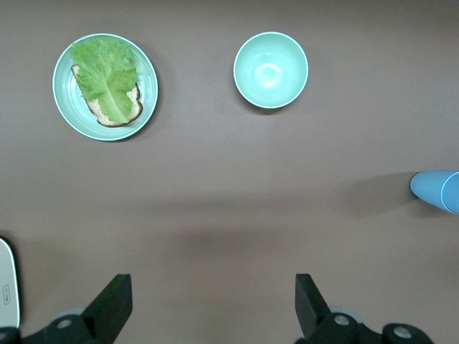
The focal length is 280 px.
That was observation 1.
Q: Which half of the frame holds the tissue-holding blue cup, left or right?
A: right
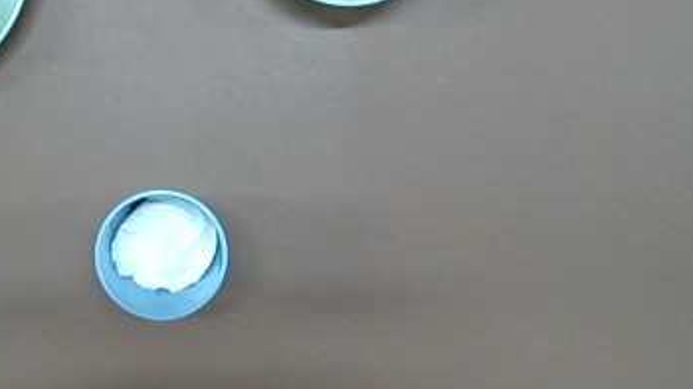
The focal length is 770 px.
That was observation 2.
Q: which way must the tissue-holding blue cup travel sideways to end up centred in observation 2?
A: right
